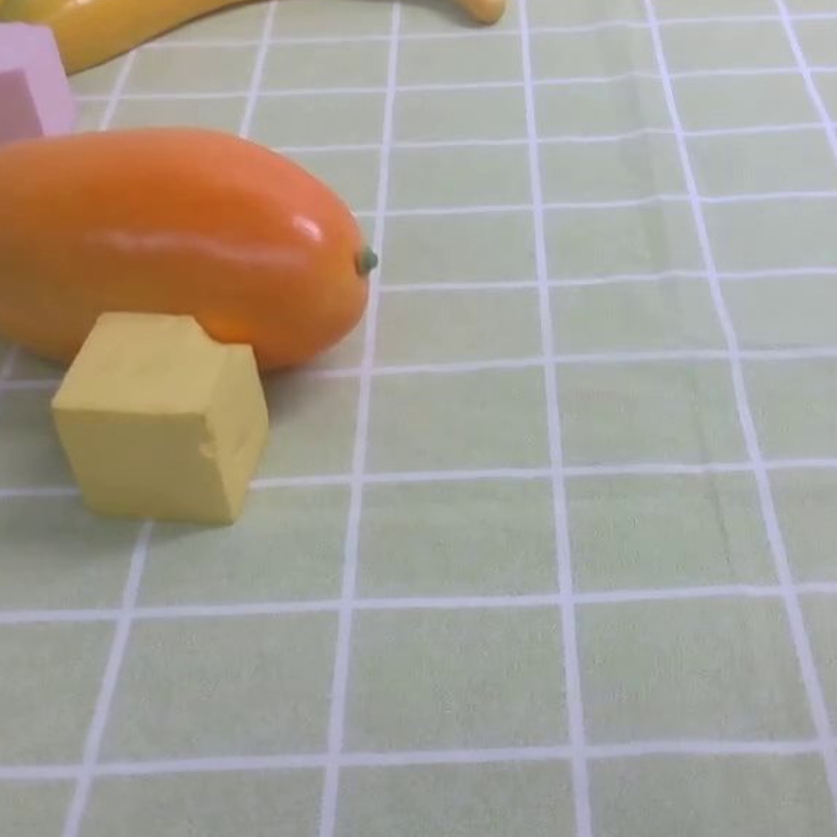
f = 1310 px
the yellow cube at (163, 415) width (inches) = 2.0
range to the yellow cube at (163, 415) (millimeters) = 286
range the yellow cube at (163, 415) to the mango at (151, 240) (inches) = 1.9
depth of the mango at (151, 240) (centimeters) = 30.7
